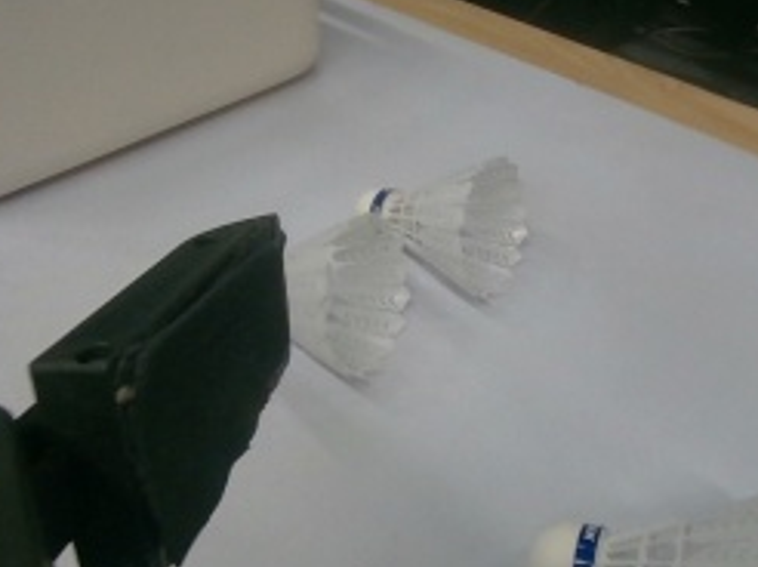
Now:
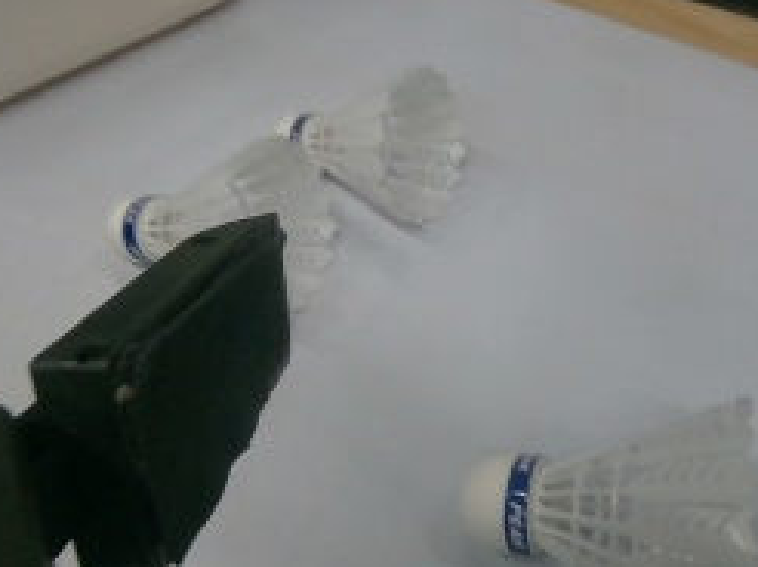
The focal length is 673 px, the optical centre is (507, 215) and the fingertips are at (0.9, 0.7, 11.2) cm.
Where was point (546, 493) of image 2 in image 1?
[611, 562]
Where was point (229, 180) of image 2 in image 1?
[323, 248]
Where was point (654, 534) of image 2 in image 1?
out of view
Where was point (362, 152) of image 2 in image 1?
[439, 230]
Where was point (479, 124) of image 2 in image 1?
[538, 208]
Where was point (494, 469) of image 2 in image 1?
[560, 537]
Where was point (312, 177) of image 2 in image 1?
[394, 250]
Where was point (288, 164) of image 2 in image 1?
[371, 236]
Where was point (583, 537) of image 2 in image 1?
out of view
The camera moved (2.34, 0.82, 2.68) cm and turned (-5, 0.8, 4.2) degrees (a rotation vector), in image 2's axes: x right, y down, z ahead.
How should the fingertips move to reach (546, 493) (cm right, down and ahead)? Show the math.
Match in image 1: (611, 562)
Lens distortion: small
Without the rotation = (611, 562) rotated by (5, -0.8, -4.2) degrees = (620, 482)
Parallax in x = 620 − 546 = 74 px
Pixels from centre = 620 − 507 = 113 px
Depth = (focal length × move right − pixels from centre × move ahead) ÷ parallax = (673 × 2.34 − 113 × 2.68) ÷ 74 = (1574.82 − 302.84) ÷ 74 = 1271.98 ÷ 74 = 17.2 cm
Right of the camera = (x − centre x) × depth ÷ focal length = (546 − 507) × 17.2 ÷ 673 = 1.0 cm
Down from the camera = (y − centre y) × depth ÷ focal length = (493 − 215) × 17.2 ÷ 673 = 7.1 cm
From the fingertips = (right, down, depth) − fingertips = (1.0, 7.1, 17.2) − (0.9, 0.7, 11.2) = (0.1, 6.4, 6.0) cm
Would the fingertips close on that exact spot? no
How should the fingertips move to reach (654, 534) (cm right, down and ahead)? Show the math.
Match in image 1: out of view, so can't triangulate
Depth by eye ≈ 15.3 cm
Right of the camera = (x − centre x) × depth ÷ focal length = (654 − 507) × 15.3 ÷ 673 = 3.3 cm
Down from the camera = (y − centre y) × depth ÷ focal length = (534 − 215) × 15.3 ÷ 673 = 7.3 cm
From the fingertips = (right, down, depth) − fingertips = (3.3, 7.3, 15.3) − (0.9, 0.7, 11.2) = (2.4, 6.6, 4.1) cm
Would the fingertips close on that exact spot? no
